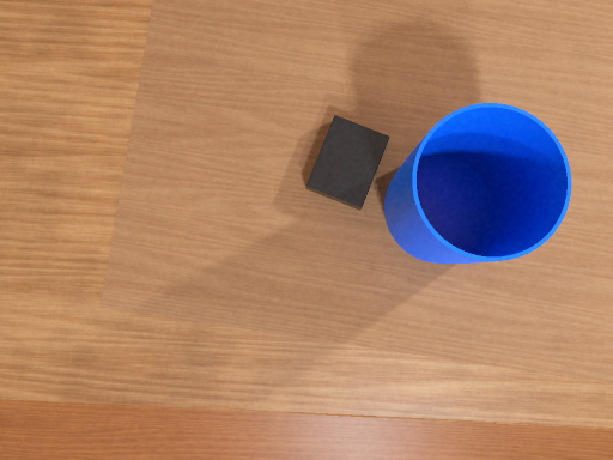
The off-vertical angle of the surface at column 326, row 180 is 90 degrees.
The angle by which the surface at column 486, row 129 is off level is 90 degrees.
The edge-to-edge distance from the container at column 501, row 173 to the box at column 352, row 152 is 1.5cm.
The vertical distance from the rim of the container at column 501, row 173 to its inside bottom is 14.8cm.
